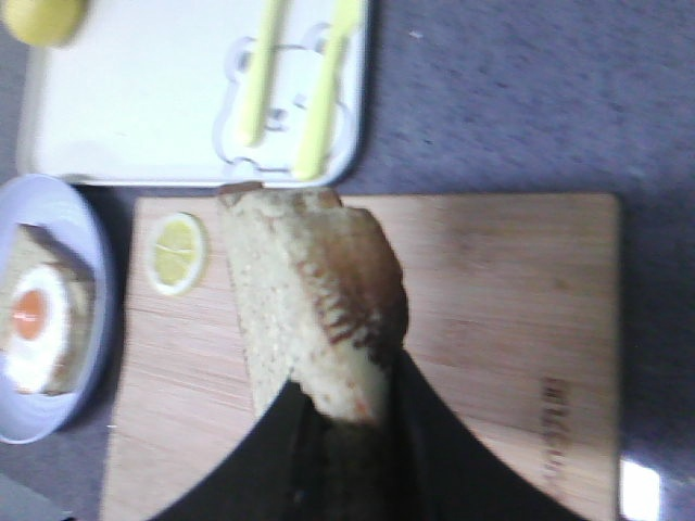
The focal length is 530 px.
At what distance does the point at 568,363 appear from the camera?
0.785 ft

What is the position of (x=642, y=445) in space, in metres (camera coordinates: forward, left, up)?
(0.235, -0.130, -0.086)

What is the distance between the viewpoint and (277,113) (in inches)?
14.62

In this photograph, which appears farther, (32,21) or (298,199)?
(32,21)

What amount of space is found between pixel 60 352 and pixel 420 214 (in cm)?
30.7

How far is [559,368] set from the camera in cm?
24.1

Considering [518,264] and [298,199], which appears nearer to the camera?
[298,199]

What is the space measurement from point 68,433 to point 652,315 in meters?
0.428

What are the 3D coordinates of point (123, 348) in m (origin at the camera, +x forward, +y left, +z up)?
(0.408, 0.167, -0.077)

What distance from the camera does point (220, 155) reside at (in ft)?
1.291

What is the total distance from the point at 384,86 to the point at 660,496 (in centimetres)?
25.6

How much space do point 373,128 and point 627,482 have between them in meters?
0.227

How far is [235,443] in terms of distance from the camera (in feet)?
1.078

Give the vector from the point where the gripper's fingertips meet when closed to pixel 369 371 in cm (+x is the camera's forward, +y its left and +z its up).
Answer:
(-2.8, -0.1, 1.1)

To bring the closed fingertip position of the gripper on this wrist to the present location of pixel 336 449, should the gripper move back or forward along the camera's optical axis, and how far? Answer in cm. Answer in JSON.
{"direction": "back", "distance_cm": 2.8}

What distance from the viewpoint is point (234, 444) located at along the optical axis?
0.329 meters

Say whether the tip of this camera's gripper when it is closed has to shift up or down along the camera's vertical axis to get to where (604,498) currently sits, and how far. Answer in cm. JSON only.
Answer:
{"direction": "down", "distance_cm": 7.3}

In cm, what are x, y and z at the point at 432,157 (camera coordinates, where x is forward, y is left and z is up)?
(30.7, -5.1, 5.2)

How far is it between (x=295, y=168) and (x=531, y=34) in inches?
6.18

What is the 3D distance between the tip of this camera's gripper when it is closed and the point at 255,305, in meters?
0.036

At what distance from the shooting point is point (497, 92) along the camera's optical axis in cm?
29.4

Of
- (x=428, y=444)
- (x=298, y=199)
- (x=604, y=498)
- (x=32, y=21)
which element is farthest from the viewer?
(x=32, y=21)

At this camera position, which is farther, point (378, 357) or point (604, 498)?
point (604, 498)

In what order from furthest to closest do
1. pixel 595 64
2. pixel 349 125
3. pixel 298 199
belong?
pixel 349 125 > pixel 595 64 > pixel 298 199

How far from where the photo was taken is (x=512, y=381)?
250 millimetres

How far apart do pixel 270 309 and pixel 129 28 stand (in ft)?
1.456

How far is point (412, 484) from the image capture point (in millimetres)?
75
